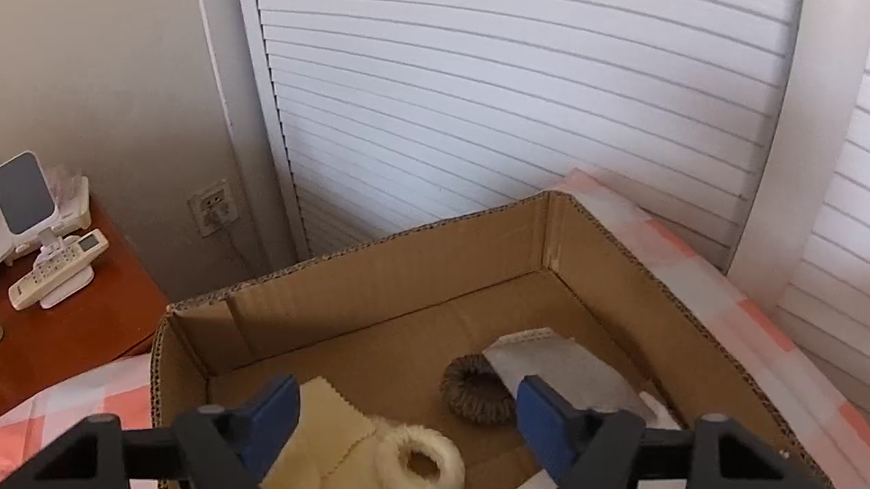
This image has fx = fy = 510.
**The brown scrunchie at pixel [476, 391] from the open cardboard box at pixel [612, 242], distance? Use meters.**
~0.110 m

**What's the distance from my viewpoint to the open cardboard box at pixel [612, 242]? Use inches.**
~10.5 in

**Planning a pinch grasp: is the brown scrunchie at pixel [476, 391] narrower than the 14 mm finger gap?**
no

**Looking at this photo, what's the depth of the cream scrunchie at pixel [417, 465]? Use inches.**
~9.4 in

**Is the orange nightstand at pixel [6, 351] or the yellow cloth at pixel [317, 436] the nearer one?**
the yellow cloth

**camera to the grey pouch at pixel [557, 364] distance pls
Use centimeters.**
~24.1 cm

